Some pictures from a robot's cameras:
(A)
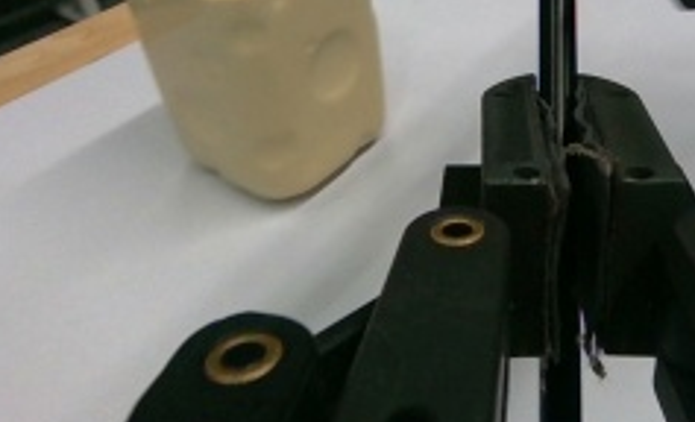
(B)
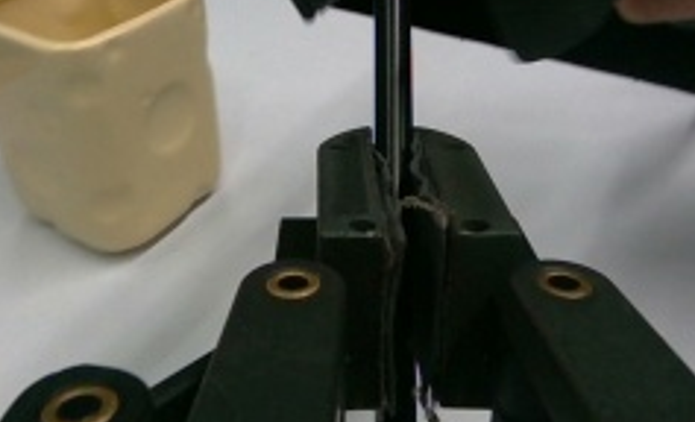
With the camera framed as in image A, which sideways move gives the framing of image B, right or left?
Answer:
right
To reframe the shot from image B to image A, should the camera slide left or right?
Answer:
left
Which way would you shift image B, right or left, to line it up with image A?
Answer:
right
